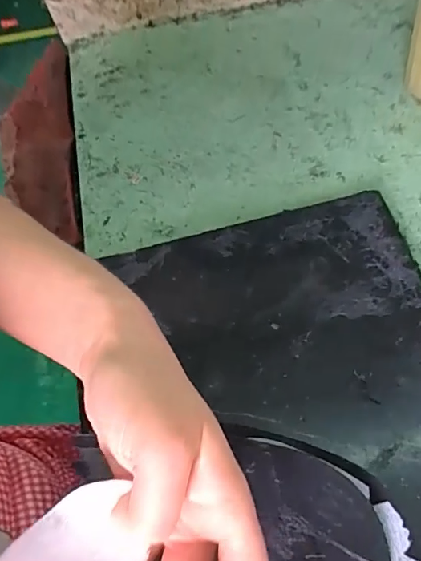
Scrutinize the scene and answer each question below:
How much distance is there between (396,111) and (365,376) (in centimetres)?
35.4

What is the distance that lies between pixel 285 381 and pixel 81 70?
1.789 ft

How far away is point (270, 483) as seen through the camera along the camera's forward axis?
23.3 centimetres

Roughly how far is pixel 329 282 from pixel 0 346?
1.147 metres

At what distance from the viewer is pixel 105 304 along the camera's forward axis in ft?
0.683

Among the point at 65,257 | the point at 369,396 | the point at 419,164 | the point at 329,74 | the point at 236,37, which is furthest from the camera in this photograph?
the point at 236,37

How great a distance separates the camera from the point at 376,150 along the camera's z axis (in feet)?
1.651

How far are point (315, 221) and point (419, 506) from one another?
0.856ft

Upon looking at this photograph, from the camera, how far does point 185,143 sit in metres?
0.554

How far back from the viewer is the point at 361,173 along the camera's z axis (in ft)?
1.603

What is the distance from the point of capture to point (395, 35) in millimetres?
624

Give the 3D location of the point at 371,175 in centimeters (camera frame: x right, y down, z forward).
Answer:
(17.5, -10.8, 48.8)

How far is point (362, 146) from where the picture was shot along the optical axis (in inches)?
20.11

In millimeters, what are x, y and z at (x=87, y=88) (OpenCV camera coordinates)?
(-153, -242, 669)

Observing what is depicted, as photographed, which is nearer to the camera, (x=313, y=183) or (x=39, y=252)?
(x=39, y=252)

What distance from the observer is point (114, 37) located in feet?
2.344

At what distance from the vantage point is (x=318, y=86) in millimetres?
588

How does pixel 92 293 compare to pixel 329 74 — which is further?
pixel 329 74

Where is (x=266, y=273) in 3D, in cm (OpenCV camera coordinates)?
(5.1, -0.3, 39.9)

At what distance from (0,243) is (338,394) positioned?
237mm

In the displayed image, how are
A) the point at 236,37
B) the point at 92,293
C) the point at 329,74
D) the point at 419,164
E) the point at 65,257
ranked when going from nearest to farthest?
the point at 92,293, the point at 65,257, the point at 419,164, the point at 329,74, the point at 236,37

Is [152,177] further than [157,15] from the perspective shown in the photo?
No

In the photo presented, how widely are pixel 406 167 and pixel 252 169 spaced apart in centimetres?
16.7
